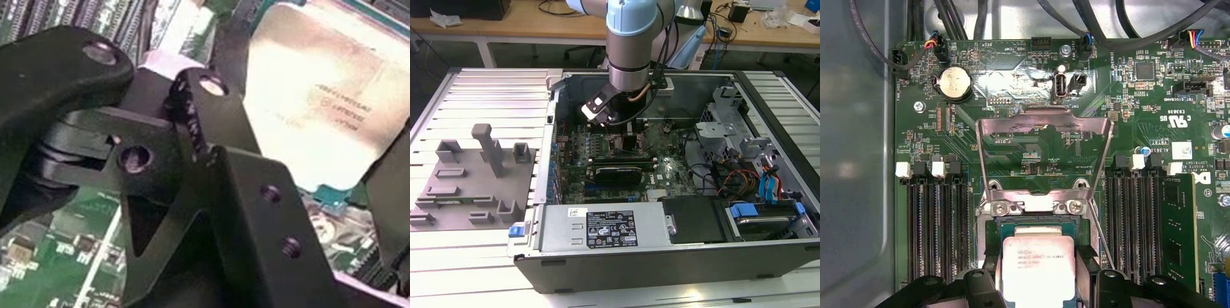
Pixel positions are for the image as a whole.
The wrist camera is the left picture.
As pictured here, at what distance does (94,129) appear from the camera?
10.4 cm

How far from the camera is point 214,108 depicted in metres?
0.11

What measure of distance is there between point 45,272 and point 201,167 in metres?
0.13

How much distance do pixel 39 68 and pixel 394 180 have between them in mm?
85

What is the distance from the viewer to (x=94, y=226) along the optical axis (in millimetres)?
193

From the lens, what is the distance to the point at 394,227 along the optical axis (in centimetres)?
13.2

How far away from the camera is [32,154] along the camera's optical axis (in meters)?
0.10

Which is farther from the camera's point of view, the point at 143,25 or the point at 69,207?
the point at 69,207

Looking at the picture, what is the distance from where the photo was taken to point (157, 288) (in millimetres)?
78

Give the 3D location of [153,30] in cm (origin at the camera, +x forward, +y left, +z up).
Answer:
(15.1, 1.2, 3.0)

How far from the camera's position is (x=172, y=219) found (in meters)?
0.10

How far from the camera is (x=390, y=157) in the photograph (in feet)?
0.49

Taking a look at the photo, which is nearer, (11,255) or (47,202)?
(47,202)

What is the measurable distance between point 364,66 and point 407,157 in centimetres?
2.4

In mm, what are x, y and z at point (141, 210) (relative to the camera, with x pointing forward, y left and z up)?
(113, 11, -10)

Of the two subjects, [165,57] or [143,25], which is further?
[143,25]
